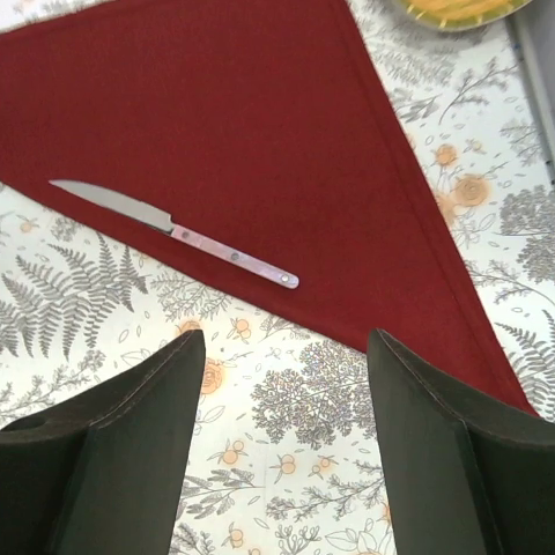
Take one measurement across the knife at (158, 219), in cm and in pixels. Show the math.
Physical span ≈ 22.5 cm
Edges: (65, 179), (298, 281)
Apparent span = √((298 − 65)² + (281 − 179)²) = 254 px
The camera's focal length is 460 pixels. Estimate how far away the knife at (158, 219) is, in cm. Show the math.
Distance = focal length × physical span ÷ apparent span = 460 × 22.5 ÷ 254 = 40.7 cm
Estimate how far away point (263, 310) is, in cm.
38.4
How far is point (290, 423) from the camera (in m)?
0.37
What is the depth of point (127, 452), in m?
0.08
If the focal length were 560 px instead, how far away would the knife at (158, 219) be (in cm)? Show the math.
Distance = focal length × physical span ÷ apparent span = 560 × 22.5 ÷ 254 = 49.6 cm
